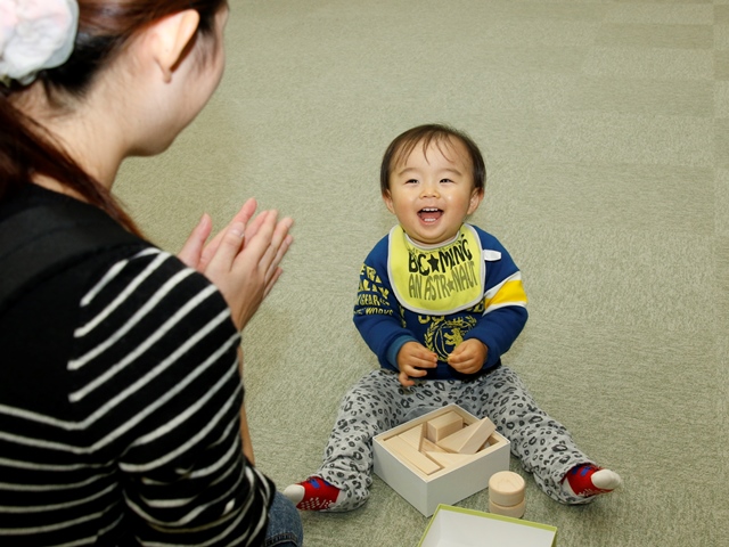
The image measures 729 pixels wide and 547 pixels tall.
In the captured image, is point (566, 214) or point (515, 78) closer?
point (566, 214)

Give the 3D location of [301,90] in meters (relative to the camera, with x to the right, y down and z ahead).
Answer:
(-0.25, -0.74, 3.46)

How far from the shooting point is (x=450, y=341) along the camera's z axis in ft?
5.30

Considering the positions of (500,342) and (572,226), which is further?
(572,226)

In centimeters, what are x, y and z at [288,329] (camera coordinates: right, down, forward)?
(-18, 13, 200)

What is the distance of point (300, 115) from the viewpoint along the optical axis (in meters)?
3.21

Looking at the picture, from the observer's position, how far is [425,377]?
5.49 ft

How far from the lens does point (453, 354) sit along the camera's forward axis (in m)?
1.52

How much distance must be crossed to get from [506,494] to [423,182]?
553mm

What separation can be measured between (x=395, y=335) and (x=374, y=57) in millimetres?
2491

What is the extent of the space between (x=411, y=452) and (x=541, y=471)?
0.23 metres

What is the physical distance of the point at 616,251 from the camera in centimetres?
223

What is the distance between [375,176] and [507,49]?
1.43 m

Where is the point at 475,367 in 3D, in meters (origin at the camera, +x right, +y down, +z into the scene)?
(0.20, 0.17, 1.53)

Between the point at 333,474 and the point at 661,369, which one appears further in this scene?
the point at 661,369

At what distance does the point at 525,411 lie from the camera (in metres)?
1.59

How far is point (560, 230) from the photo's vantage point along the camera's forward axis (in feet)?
7.70

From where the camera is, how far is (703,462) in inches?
61.3

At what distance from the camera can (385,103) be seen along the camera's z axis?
3285 millimetres

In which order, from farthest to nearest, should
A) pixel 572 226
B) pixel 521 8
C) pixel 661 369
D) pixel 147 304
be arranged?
pixel 521 8 → pixel 572 226 → pixel 661 369 → pixel 147 304

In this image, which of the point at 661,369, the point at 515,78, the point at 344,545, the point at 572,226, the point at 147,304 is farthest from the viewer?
the point at 515,78

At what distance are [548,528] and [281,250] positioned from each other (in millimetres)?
611

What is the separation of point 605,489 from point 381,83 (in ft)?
7.88
